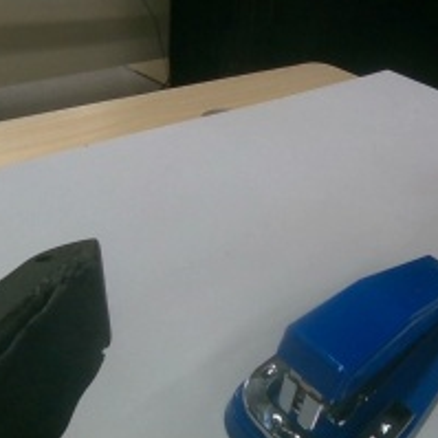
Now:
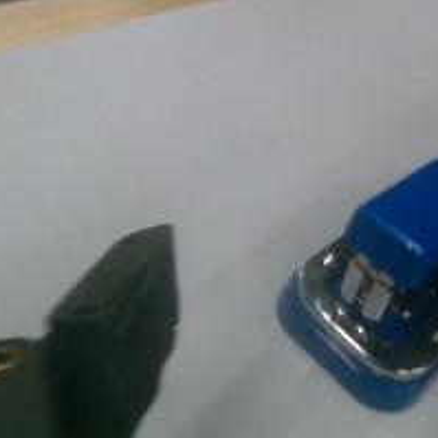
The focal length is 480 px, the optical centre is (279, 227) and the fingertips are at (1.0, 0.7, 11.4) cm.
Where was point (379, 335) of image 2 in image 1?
out of view
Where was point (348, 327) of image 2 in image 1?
[288, 437]
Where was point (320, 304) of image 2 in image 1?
[262, 415]
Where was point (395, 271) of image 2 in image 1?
[320, 386]
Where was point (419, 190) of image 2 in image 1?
[343, 309]
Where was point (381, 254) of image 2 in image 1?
[308, 370]
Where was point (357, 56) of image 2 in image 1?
[309, 172]
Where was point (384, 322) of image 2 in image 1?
[320, 431]
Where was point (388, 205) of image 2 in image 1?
[314, 325]
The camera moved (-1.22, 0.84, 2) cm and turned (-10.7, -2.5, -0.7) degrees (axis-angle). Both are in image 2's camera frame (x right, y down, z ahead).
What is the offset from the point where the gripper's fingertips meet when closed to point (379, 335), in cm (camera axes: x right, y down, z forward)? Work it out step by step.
In image 1: out of view, so can't triangulate
Estimated depth ~ 15.0 cm
Right of the camera = (x - centre x) * depth / focal length = (379 - 279) * 15.0 / 480 = 3.1 cm
Down from the camera = (y - centre y) * depth / focal length = (335 - 227) * 15.0 / 480 = 3.4 cm
Offset = (right, down, depth) - fingertips = (3.1, 3.4, 15.0) - (1.0, 0.7, 11.4) = (2.1, 2.7, 3.6) cm
Between the fingers? no
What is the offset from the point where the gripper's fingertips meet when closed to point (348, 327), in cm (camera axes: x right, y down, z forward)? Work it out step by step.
In image 1: (288, 437)
Lens distortion: small
Corrected for the turn = (288, 437) rotated by (10.7, 2.5, 0.7) degrees = (306, 338)
Shift in x = 306 - 348 = -42 px
Pixels from centre = 306 - 279 = 27 px
Depth = (focal length * move right - pixels from centre * move ahead) / shift = (480 * (-1.22) - 27 * 2) / (-42) = (-585.6 - 54) / (-42) = -639.6 / (-42) = 15.2 cm
Right of the camera = (x - centre x) * depth / focal length = (348 - 279) * 15.2 / 480 = 2.2 cm
Down from the camera = (y - centre y) * depth / focal length = (327 - 227) * 15.2 / 480 = 3.2 cm
Offset = (right, down, depth) - fingertips = (2.2, 3.2, 15.2) - (1.0, 0.7, 11.4) = (1.2, 2.5, 3.8) cm
Between the fingers? no
